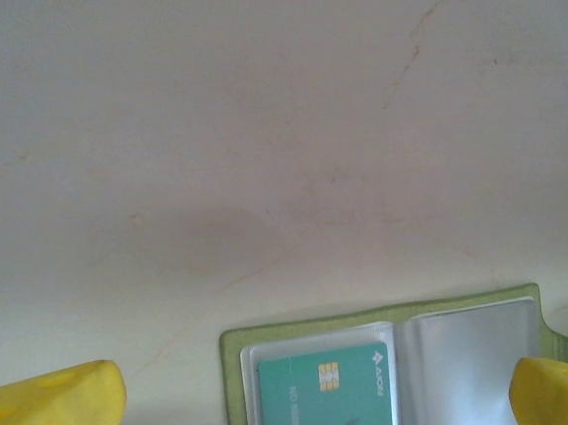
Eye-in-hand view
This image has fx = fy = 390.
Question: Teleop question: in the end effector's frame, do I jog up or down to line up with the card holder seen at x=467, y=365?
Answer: down

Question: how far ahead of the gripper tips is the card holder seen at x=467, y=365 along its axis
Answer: ~0.067 meters

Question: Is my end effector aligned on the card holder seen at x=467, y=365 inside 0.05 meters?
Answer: nope

